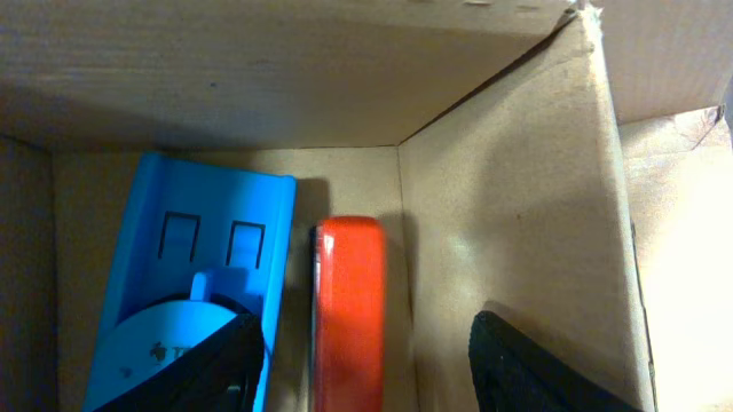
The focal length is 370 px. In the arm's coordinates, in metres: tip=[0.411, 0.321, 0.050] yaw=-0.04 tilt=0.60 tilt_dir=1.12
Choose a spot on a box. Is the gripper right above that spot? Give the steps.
Box: pixel (459, 135)
Where the gripper would land: (348, 327)
Offset right in the image ~ 0.031 m
Offset up in the image ~ 0.056 m
Image right, in the arm's axes = (cos(yaw), sin(yaw)) = (cos(-0.04), sin(-0.04)) = (0.999, -0.040)
Image up, in the arm's axes = (-sin(yaw), cos(yaw)) = (0.040, 0.999)
Move = offset right * image right + offset up * image up = 0.031 * (0.999, -0.040) + 0.056 * (0.040, 0.999) = (0.033, 0.055) m
New position = tip + move = (0.411, 0.321) + (0.033, 0.055) = (0.444, 0.376) m
Distance to move = sqrt(0.033**2 + 0.055**2) = 0.064 m
Lined up (within 0.02 m)? 0.064 >= 0.02, so no
